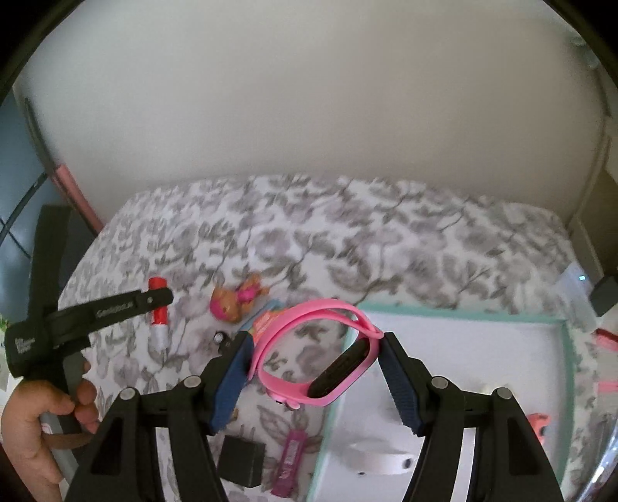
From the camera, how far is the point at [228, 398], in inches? 3 inches
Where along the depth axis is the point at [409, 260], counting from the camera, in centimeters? 29 centimeters
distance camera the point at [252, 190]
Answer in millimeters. 462 millimeters
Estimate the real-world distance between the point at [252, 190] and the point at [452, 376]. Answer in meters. 0.47 meters
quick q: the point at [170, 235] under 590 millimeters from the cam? yes
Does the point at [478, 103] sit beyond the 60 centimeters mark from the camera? no
